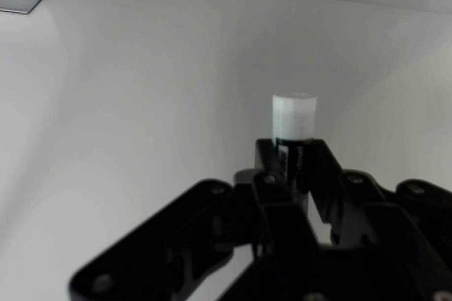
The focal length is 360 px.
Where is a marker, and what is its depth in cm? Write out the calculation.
Position in the image: (294, 106)
Edge pixels: (294, 93), (294, 192)
Apparent span = 192 − 93 = 99 px
True span ≈ 4.3 cm
Distance = focal length × true span ÷ apparent span = 360 × 4.3 ÷ 99 = 15.6 cm
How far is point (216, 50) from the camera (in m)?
0.34
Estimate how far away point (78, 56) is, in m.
0.32
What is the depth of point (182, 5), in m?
0.38
